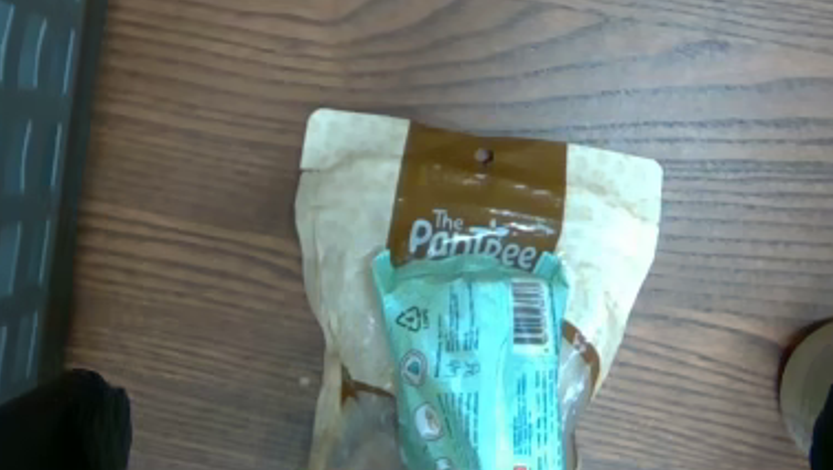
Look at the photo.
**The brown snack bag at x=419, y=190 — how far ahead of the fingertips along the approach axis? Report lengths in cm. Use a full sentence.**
The approach depth from the fingertips to the brown snack bag at x=419, y=190 is about 18.6 cm.

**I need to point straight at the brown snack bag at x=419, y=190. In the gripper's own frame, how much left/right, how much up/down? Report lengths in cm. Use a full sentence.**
The gripper should go 1.7 cm to the left and 6.8 cm down.

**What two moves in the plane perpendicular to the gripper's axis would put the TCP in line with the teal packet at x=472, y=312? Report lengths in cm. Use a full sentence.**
Move the gripper 0.4 cm to the right and 9.5 cm down.

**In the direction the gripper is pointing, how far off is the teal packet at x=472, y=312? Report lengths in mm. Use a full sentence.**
To be level with the teal packet at x=472, y=312, the gripper must still advance 143 mm.

